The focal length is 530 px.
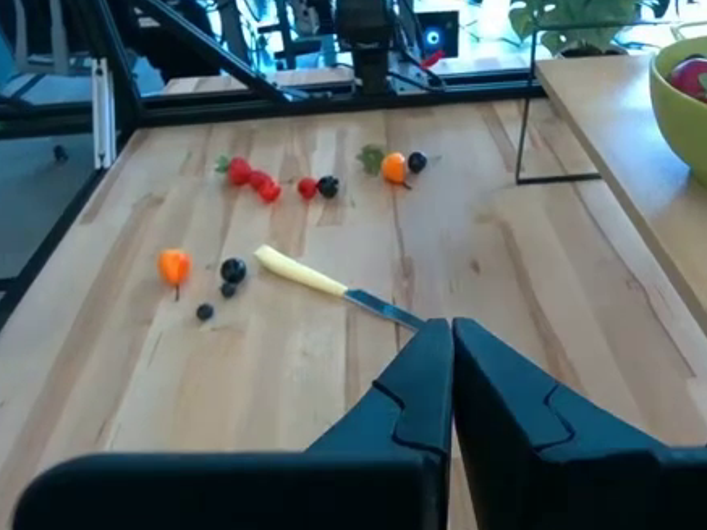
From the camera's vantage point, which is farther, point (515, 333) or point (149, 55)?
point (149, 55)

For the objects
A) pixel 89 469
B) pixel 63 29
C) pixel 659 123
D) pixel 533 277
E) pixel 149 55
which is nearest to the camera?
pixel 89 469

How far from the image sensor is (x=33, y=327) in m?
0.509

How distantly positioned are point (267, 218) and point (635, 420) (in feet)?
1.369

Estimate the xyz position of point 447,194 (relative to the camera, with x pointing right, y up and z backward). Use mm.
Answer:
(109, 82, -601)

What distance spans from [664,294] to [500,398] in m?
0.459

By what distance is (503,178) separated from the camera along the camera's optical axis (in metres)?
0.616

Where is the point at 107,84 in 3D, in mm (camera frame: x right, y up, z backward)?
(-331, 245, -745)

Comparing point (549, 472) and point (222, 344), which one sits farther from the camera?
point (222, 344)

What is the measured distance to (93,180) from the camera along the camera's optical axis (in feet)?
2.300

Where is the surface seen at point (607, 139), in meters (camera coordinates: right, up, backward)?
(0.195, 0.097, -0.384)

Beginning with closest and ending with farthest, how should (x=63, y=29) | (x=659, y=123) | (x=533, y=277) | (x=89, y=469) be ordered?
1. (x=89, y=469)
2. (x=659, y=123)
3. (x=533, y=277)
4. (x=63, y=29)

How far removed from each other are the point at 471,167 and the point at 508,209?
0.096 meters

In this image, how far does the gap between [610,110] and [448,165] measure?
9.84 inches

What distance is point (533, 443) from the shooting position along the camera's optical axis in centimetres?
6.0

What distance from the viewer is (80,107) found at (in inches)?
32.15

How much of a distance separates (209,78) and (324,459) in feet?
3.120

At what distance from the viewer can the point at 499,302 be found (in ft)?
1.531

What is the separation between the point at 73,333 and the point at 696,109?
516 mm

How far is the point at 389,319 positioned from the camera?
1.530ft

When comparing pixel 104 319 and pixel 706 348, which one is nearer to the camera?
pixel 706 348

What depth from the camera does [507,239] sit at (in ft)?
1.737

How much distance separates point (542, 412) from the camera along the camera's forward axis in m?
0.065
